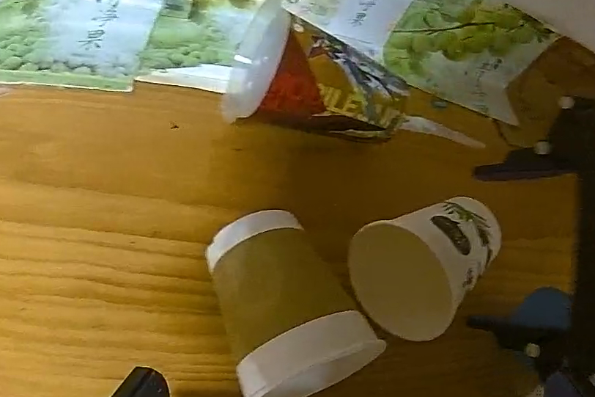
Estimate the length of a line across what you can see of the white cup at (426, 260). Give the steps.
Actual span: about 6.5 cm
Endpoints: (412, 213), (447, 327)
Apparent span = sqrt((447 - 412)^2 + (327 - 213)^2) = 119 px
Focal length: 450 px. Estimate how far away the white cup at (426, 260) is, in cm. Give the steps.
Distance from the camera = focal length * actual span / apparent span = 450 * 6.5 / 119 = 24.6 cm
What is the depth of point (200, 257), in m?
0.246
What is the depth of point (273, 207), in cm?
28.2
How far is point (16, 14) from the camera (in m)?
0.258
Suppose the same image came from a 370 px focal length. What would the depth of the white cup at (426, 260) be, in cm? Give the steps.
Distance from the camera = focal length * actual span / apparent span = 370 * 6.5 / 119 = 20.2 cm
